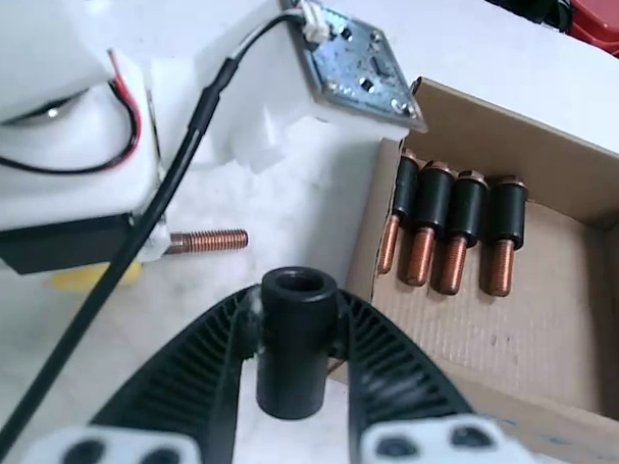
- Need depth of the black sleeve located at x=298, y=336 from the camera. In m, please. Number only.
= 0.123
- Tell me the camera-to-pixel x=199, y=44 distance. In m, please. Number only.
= 0.280
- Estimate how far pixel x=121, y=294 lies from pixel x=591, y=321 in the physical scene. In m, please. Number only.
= 0.235
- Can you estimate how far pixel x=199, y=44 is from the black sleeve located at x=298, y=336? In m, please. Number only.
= 0.220
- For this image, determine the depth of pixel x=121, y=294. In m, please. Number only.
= 0.197
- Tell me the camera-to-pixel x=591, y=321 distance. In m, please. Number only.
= 0.243
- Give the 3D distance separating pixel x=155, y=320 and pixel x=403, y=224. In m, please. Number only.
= 0.134
